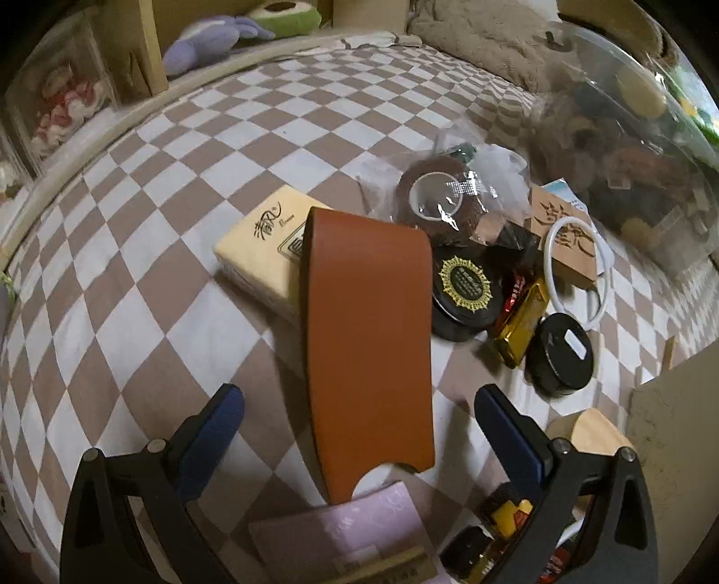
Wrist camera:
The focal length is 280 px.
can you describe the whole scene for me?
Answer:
a gripper with two dark jaws is over a checkered cloth, with a brown leather-looking piece between them. around it are a cream packet, round black containers, a clear plastic bag, a white ring and other small items. a clear container full of stuff and some plush toys sit further back.
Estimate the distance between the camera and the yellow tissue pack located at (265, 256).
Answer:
about 10.7 cm
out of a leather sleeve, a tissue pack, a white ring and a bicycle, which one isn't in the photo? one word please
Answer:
bicycle
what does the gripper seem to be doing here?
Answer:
it looks like it's picking up or moving the brown leather-looking piece.
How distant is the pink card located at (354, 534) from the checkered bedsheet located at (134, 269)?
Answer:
about 17.3 cm
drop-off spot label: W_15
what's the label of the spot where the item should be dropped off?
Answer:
W_15
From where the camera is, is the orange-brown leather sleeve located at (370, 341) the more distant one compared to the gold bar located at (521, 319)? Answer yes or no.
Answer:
no
